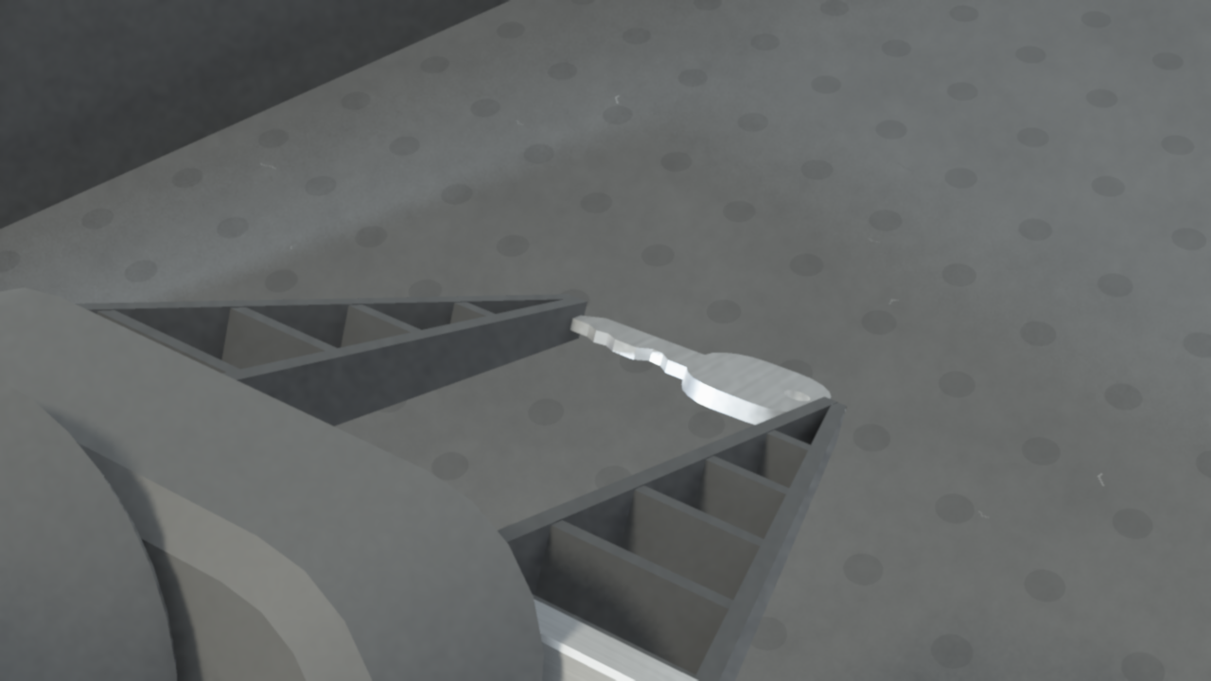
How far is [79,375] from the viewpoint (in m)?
0.160

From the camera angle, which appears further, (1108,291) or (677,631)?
(1108,291)

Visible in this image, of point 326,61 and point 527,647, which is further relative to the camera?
point 326,61

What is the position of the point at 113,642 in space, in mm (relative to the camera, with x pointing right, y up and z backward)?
(-37, -23, -131)

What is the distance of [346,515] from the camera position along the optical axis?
0.146 metres

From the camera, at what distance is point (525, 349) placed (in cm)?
26.0

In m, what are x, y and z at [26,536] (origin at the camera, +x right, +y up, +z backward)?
(-0.043, -0.014, -0.129)

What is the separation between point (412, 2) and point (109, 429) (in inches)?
28.30

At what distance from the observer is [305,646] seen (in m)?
0.134

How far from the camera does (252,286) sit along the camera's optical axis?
0.669 m

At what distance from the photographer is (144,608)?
13.5 cm

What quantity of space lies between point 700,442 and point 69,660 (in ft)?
1.570

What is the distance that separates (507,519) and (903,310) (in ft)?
0.554

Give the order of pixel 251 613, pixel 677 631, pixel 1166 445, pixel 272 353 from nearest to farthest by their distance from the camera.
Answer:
pixel 251 613 → pixel 677 631 → pixel 272 353 → pixel 1166 445

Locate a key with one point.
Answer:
[711,374]

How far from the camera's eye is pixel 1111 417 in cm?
59.9

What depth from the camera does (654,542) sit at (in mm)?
201

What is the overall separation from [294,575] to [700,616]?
0.055m
